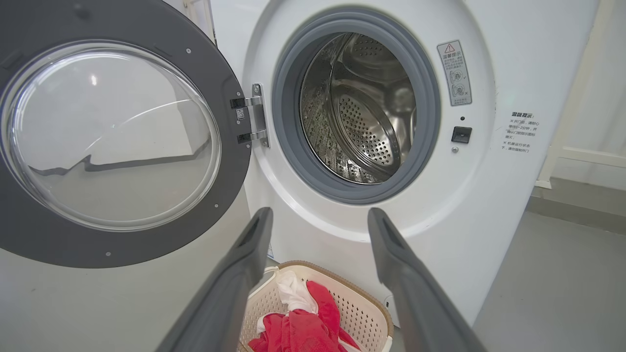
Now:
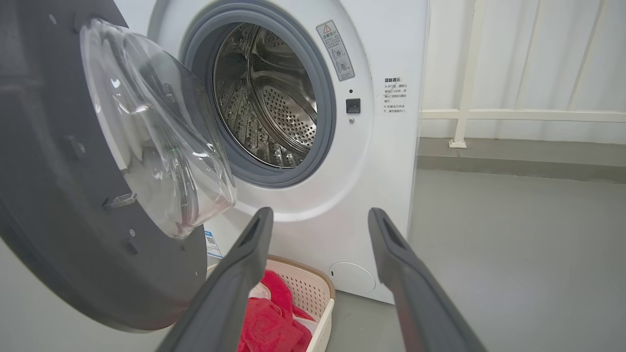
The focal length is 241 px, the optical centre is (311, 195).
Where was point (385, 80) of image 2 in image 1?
[513, 114]
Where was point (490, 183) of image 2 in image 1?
[577, 235]
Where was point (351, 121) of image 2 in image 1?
[454, 150]
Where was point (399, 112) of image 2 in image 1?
[521, 152]
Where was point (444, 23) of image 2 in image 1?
hidden
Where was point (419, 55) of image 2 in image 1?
[564, 93]
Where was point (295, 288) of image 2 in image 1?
[346, 312]
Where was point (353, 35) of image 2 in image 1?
[482, 59]
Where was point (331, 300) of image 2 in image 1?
[389, 338]
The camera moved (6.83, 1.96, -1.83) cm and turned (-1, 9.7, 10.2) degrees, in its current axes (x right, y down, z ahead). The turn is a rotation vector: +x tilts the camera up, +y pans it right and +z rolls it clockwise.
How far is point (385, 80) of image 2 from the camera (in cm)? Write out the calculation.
Match in image 1: (513, 114)
Lens distortion: too large to triangulate
Depth ~ 33.2 cm
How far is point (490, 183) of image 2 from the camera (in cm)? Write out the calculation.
Match in image 1: (577, 235)
Lens distortion: too large to triangulate
Depth ~ 98.7 cm
